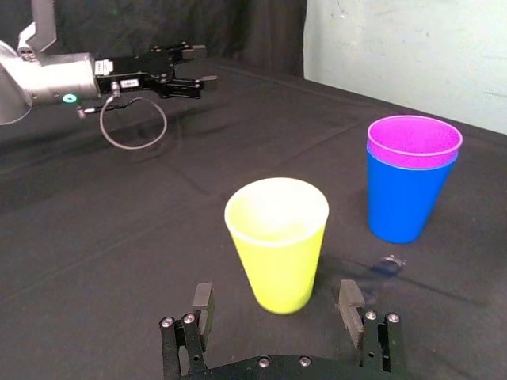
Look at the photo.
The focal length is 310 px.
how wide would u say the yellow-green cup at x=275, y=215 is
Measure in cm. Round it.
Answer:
It's about 6 centimeters across.
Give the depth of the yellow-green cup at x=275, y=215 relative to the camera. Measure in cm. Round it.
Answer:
Around 22 centimeters.
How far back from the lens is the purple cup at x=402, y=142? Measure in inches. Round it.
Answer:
The purple cup at x=402, y=142 sits about 10 inches away.
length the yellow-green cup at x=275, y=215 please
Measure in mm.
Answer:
92 millimeters end to end.
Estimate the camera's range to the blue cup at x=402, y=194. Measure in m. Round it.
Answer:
It's 0.23 meters away.
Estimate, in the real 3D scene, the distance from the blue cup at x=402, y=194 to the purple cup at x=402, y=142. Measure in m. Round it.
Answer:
Close to 0.06 meters.
